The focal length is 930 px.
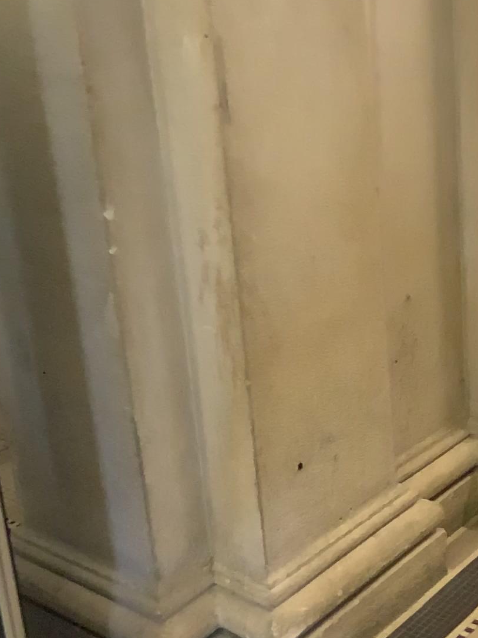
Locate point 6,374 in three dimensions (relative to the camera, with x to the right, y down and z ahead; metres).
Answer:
(-0.58, 0.14, 2.32)

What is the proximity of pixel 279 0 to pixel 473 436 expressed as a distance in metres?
1.50

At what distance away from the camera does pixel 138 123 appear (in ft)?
6.38

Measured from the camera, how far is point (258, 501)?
2099 mm

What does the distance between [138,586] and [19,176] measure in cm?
96

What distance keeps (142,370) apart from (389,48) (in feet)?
3.54

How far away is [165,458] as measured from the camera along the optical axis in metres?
2.10

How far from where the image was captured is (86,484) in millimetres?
2203

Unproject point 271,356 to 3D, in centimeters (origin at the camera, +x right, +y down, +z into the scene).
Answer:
(7, 8, 207)

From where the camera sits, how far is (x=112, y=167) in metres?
1.92

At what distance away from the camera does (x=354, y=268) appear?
2277mm

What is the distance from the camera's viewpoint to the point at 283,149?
2.03 m

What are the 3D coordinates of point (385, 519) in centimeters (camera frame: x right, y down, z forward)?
(38, 52, 242)

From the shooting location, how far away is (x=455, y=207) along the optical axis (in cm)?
277

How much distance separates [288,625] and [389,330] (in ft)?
2.64

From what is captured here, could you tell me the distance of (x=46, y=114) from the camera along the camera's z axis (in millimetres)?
1918
